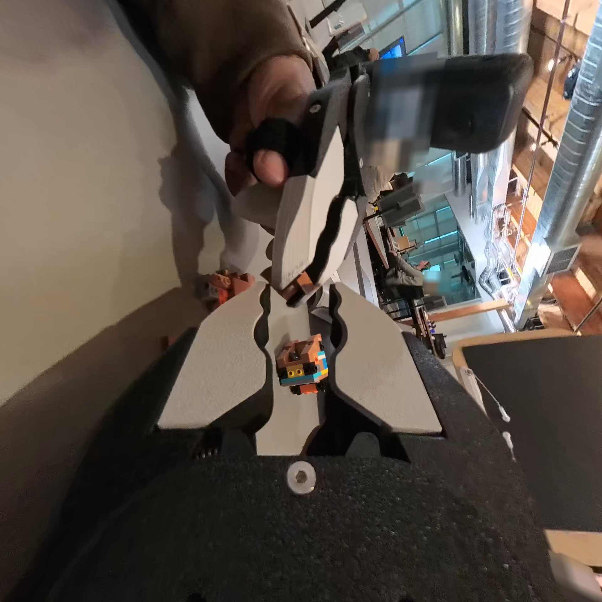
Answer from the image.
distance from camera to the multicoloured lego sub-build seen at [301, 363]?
~208 millimeters
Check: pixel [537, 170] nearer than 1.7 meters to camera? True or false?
false
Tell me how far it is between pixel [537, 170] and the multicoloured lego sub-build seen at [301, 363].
~5865 millimeters
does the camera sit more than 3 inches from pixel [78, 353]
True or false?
true
